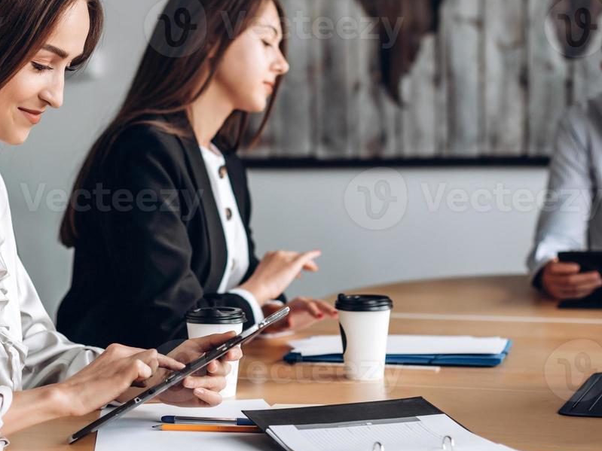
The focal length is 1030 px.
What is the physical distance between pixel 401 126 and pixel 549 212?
952 mm

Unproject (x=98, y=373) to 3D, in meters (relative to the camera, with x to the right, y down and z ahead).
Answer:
(-0.24, 0.18, 1.22)

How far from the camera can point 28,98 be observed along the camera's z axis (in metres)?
1.37

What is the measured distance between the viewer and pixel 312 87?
374 cm

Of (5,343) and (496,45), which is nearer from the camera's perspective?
(5,343)

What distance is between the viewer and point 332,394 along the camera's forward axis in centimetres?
140

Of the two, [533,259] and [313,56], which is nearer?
[533,259]

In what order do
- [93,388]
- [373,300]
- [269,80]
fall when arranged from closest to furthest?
[93,388]
[373,300]
[269,80]

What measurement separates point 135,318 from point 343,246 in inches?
74.9

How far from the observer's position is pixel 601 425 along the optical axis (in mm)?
1259

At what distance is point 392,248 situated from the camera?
12.3 feet

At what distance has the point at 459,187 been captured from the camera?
3.65 meters

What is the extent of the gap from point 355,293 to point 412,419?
989 mm

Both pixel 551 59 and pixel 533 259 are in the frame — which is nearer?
pixel 533 259

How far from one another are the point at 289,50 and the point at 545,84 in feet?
2.99

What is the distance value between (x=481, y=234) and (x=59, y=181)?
1667 mm

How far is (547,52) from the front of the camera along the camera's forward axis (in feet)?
11.6

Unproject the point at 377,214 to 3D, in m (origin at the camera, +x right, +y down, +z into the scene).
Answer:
(0.27, -0.04, 3.73)

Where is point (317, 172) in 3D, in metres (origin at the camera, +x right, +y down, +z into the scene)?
(0.06, -0.19, 3.77)

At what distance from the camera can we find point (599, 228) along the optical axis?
9.59ft

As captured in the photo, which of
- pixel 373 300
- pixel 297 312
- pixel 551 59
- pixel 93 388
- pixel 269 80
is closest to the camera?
pixel 93 388

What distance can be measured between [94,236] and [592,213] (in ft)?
4.86

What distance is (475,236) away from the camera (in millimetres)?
3674
